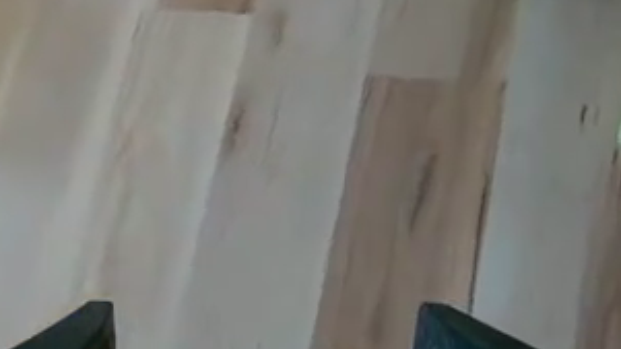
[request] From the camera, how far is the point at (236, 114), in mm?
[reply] 233
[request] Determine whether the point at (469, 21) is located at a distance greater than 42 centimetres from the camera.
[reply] no
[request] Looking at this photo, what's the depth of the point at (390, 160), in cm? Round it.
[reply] 22
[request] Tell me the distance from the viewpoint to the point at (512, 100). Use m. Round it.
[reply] 0.22
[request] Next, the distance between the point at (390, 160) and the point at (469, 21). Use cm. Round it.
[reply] 5
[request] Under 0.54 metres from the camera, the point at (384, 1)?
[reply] yes
